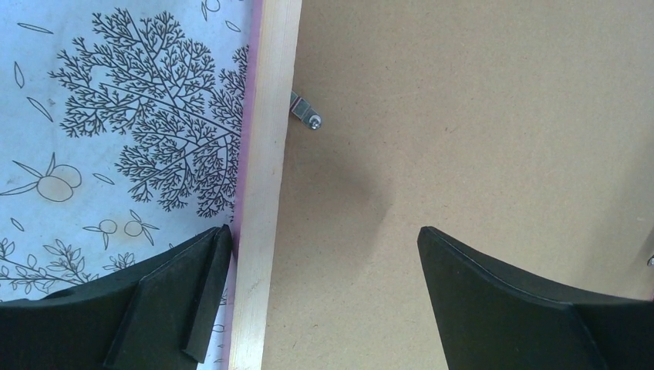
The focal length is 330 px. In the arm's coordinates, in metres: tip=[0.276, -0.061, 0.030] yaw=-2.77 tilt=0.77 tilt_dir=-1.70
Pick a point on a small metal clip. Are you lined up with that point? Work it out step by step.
Small metal clip: at (303, 111)
Going straight down, the gripper lands at: (310, 220)
Gap right in the picture ~ -0.003 m
Gap up in the picture ~ 0.053 m
Picture right, in the arm's axes = (cos(yaw), sin(yaw)) = (cos(-2.77), sin(-2.77)) = (-0.932, -0.363)
Picture up, in the arm's axes = (-sin(yaw), cos(yaw)) = (0.363, -0.932)
Move = gap right * picture right + gap up * picture up = -0.003 * (-0.932, -0.363) + 0.053 * (0.363, -0.932) = (0.022, -0.048) m
Goal = tip + move = (0.276, -0.061) + (0.022, -0.048) = (0.298, -0.109) m
Length of the move = sqrt(0.022**2 + (-0.048)**2) = 0.053 m
Lined up (within 0.02 m)? 0.053 >= 0.02, so no
